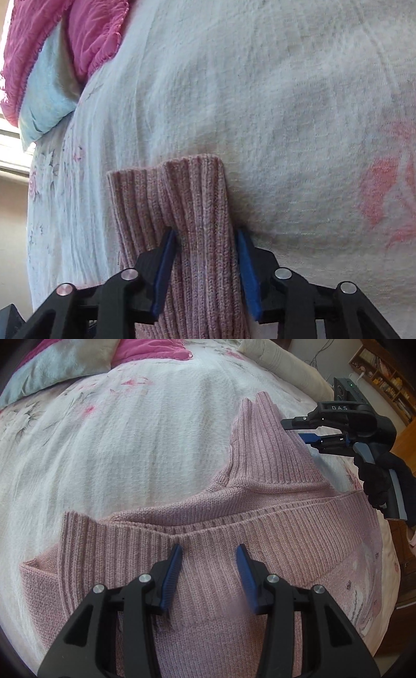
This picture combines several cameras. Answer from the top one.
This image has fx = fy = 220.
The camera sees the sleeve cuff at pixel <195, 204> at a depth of 4 inches.
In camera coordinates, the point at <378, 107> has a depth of 3 inches.
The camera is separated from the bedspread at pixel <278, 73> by 4 inches.
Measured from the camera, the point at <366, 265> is 3 inches away.
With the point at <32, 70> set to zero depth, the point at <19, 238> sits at 21 inches.
